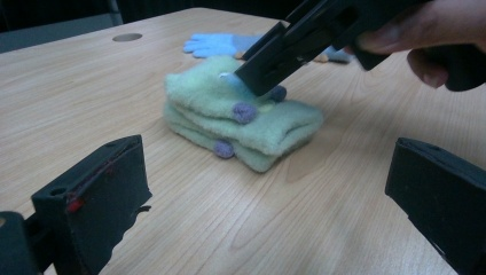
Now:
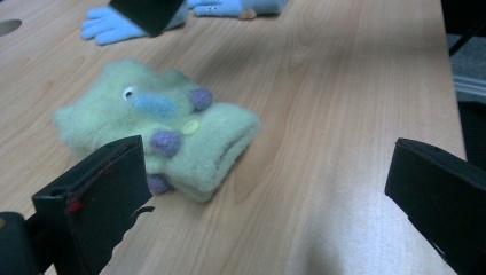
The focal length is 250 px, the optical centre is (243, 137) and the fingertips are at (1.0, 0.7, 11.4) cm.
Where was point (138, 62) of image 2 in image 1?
[233, 60]
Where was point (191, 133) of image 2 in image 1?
[265, 112]
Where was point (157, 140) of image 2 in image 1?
[239, 107]
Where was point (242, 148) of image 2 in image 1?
[305, 134]
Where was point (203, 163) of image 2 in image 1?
[273, 129]
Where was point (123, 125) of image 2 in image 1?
[215, 93]
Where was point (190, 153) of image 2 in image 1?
[262, 122]
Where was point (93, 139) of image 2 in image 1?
[191, 96]
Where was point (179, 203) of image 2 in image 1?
[238, 169]
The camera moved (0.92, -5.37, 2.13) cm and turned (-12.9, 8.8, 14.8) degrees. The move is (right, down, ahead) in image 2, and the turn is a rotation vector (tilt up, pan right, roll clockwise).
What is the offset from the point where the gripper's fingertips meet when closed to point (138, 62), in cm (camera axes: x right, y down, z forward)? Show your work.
Match in image 1: (233, 60)
Lens distortion: small
Without the rotation = (233, 60) rotated by (12.9, -8.8, -14.8) degrees = (161, 1)
Parallax in y = 1 - 62 = -61 px
Pixels from centre = 1 - 137 = -136 px
Depth = (focal length · move down - pixels from centre · move ahead) / parallax = (250 · (-5.37) - (-136) · 2.13) / (-61) = (-1342.5 - (-289.68)) / (-61) = -1052.82 / (-61) = 17.3 cm
Right of the camera = (x - centre x) · depth / focal length = (138 - 243) · 17.3 / 250 = -7.3 cm
Down from the camera = (y - centre y) · depth / focal length = (62 - 137) · 17.3 / 250 = -5.2 cm
Offset = (right, down, depth) - fingertips = (-7.3, -5.2, 17.3) - (1.0, 0.7, 11.4) = (-8.3, -5.9, 5.9) cm
Between the fingers? no
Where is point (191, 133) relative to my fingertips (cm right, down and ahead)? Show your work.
Match in image 1: (265, 112)
Lens distortion: small
Without the rotation = (265, 112) rotated by (12.9, -8.8, -14.8) degrees = (212, 53)
Parallax in y = 53 - 133 = -80 px
Pixels from centre = 53 - 137 = -84 px
Depth = (focal length · move down - pixels from centre · move ahead) / parallax = (250 · (-5.37) - (-84) · 2.13) / (-80) = (-1342.5 - (-178.92)) / (-80) = -1163.58 / (-80) = 14.5 cm
Right of the camera = (x - centre x) · depth / focal length = (191 - 243) · 14.5 / 250 = -3.0 cm
Down from the camera = (y - centre y) · depth / focal length = (133 - 137) · 14.5 / 250 = -0.2 cm
Offset = (right, down, depth) - fingertips = (-3.0, -0.2, 14.5) - (1.0, 0.7, 11.4) = (-4.0, -0.9, 3.1) cm
Between the fingers? no
